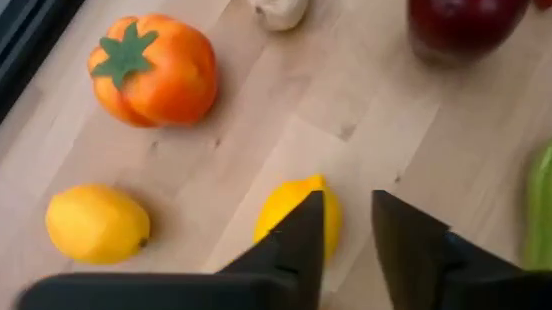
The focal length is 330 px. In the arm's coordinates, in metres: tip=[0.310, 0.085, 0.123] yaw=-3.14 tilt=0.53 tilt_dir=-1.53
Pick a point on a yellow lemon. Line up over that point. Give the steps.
Yellow lemon: pixel (97, 221)
Where the gripper would land: (337, 211)
Error right in the picture ≈ -0.153 m
Error up in the picture ≈ -0.007 m
Picture right, in the arm's axes = (cos(yaw), sin(yaw)) = (cos(-3.14), sin(-3.14)) = (-1.000, -0.002)
Picture up, in the arm's axes = (-sin(yaw), cos(yaw)) = (0.002, -1.000)
Move = error right × picture right + error up × picture up = -0.153 × (-1.000, -0.002) + (-0.007) × (0.002, -1.000) = (0.153, 0.007) m
New position = tip + move = (0.310, 0.085) + (0.153, 0.007) = (0.463, 0.092) m
Length of the move = √(0.153² + 0.007²) = 0.153 m
Already lined up (within 0.02 m)? 0.153 ≥ 0.02, so no
